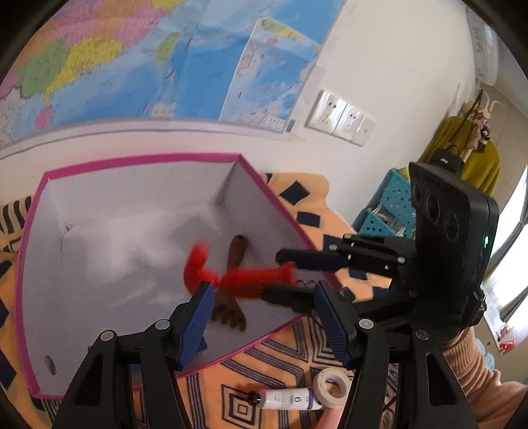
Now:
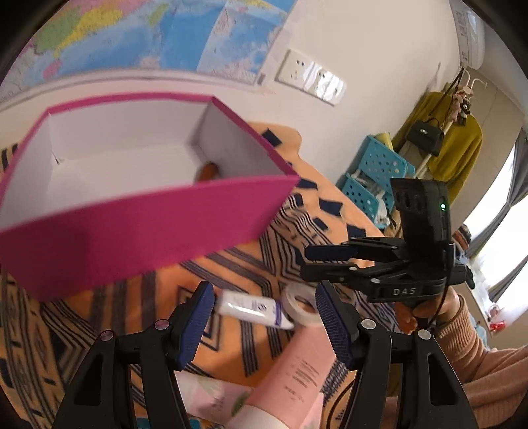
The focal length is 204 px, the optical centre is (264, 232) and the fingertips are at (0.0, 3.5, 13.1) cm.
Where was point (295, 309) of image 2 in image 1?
[324, 396]
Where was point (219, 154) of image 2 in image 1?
[249, 226]
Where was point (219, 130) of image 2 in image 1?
[247, 197]
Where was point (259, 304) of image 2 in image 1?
[295, 397]
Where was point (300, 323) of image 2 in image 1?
[328, 407]
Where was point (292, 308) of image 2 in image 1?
[322, 395]
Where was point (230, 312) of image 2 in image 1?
[271, 407]
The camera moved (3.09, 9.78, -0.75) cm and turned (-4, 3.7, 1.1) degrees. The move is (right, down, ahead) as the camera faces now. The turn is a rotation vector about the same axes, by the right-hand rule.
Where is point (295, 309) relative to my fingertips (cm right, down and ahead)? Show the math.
Same point in image 1: (324, 396)
Lens distortion: too large to triangulate
Estimated depth ≈ 18.9 cm
Right of the camera ≈ 3.0 cm
Down from the camera ≈ 7.6 cm
From the fingertips = (right, down, depth) - fingertips = (3.0, 7.6, 18.9) - (0.0, 3.5, 13.1) = (3.0, 4.1, 5.8) cm
Between the fingers? no
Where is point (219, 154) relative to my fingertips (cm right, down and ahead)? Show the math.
Same point in image 1: (249, 226)
Lens distortion: too large to triangulate
Estimated depth ≈ 30.5 cm
Right of the camera ≈ -7.2 cm
Down from the camera ≈ -12.4 cm
From the fingertips = (right, down, depth) - fingertips = (-7.2, -12.4, 30.5) - (0.0, 3.5, 13.1) = (-7.2, -15.9, 17.4) cm
Between the fingers? no
